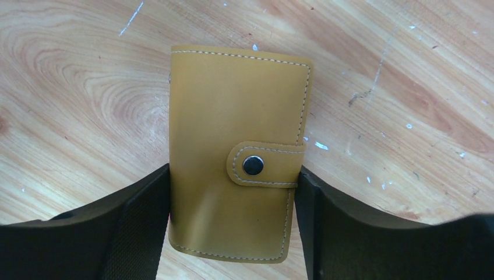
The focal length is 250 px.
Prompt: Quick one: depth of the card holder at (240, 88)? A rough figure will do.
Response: 12 centimeters or so.

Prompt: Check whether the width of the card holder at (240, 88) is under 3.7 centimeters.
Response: no

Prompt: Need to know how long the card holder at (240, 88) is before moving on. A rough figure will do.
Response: I'd guess 11 centimeters.

